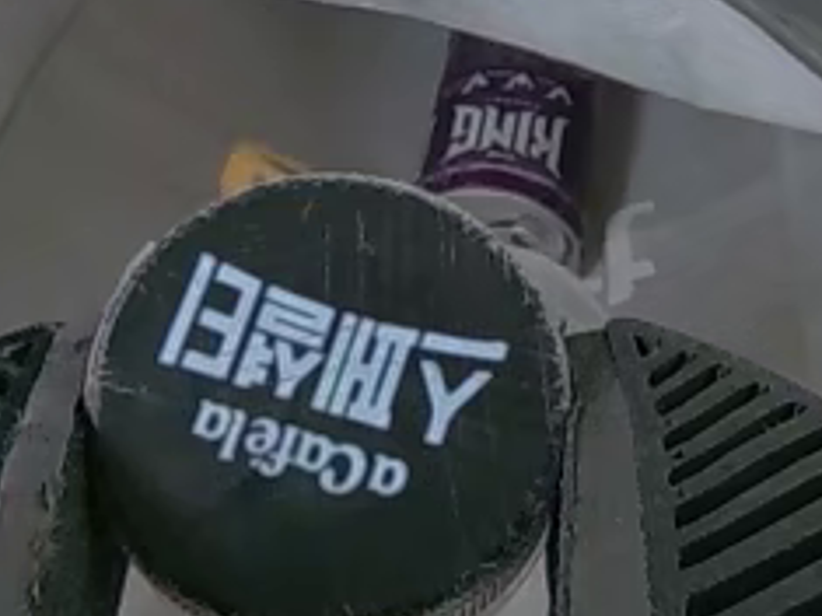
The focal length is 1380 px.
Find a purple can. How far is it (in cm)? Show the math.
Position in the image: (508, 159)
Opposite edges: (436, 131), (585, 168)
Apparent span = sqrt((585 - 436)^2 + (168 - 131)^2) = 154 px
True span: about 4.8 cm
Depth = focal length * true span / apparent span = 1380 * 4.8 / 154 = 43.0 cm
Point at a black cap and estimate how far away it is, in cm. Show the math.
Position in the image: (330, 362)
Opposite edges: (92, 418), (561, 418)
Apparent span = 561 - 92 = 469 px
True span: about 3.6 cm
Depth = focal length * true span / apparent span = 1380 * 3.6 / 469 = 10.6 cm
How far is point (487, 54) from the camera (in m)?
0.45
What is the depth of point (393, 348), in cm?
10.7
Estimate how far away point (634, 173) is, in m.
0.48
